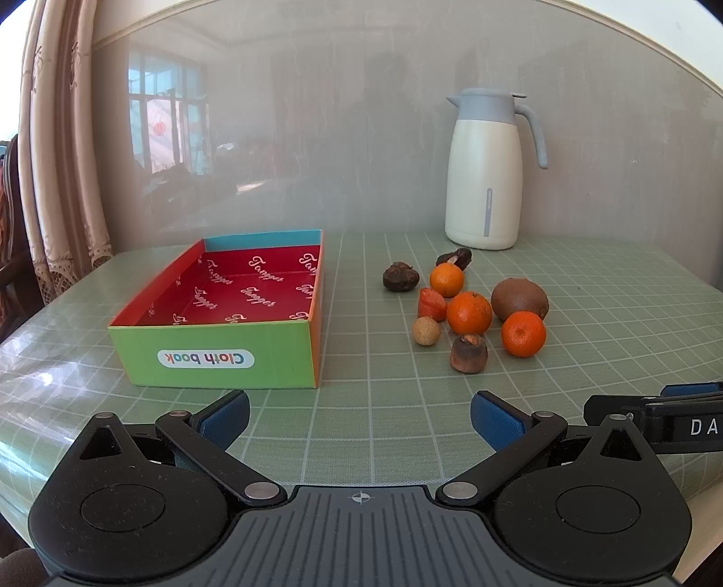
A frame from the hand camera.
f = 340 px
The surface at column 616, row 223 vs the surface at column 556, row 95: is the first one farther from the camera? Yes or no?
Yes.

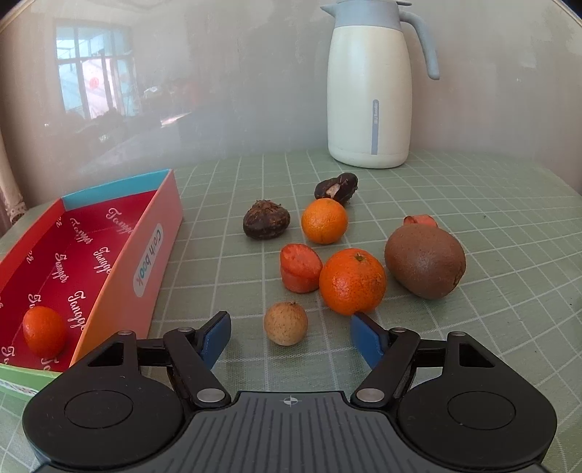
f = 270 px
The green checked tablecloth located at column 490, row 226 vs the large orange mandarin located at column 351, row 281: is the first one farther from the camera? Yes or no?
Yes.

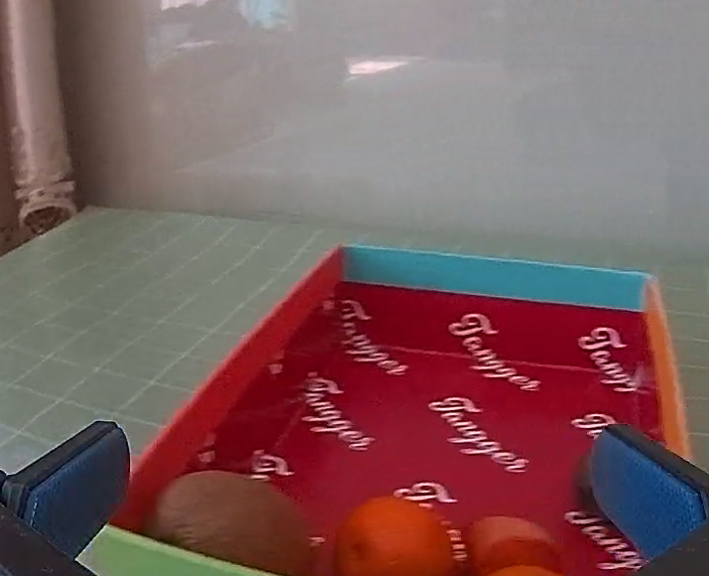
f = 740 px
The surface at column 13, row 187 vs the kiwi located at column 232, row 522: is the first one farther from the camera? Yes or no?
Yes.

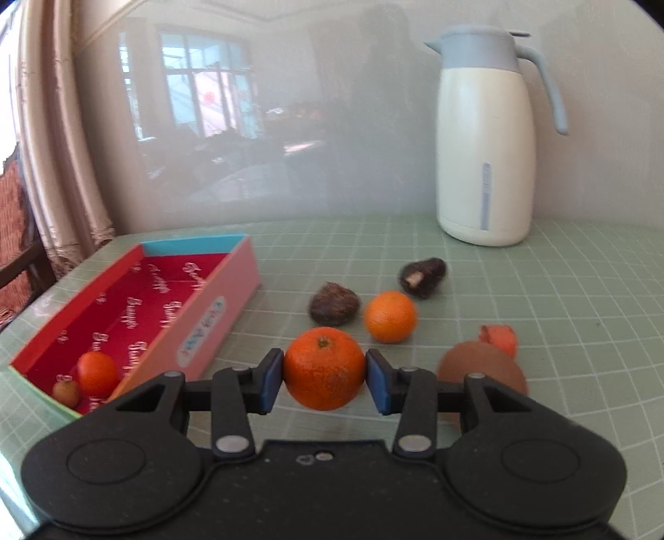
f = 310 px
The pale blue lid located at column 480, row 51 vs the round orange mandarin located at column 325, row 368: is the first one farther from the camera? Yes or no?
Yes.

